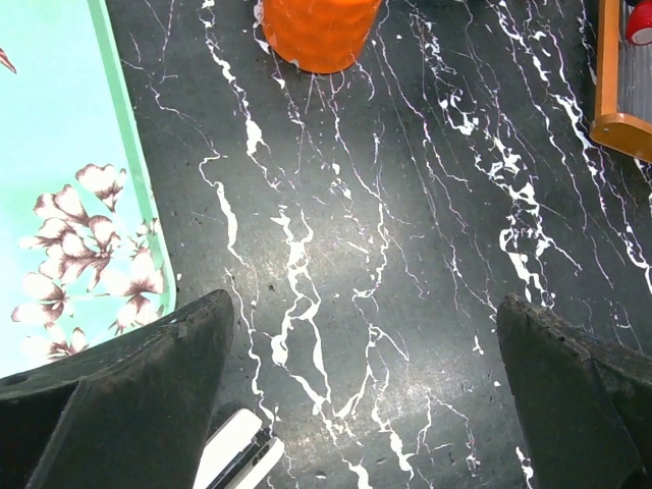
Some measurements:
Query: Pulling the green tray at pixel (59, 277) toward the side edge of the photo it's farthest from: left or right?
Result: right
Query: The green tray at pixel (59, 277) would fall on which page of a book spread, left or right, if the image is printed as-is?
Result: left
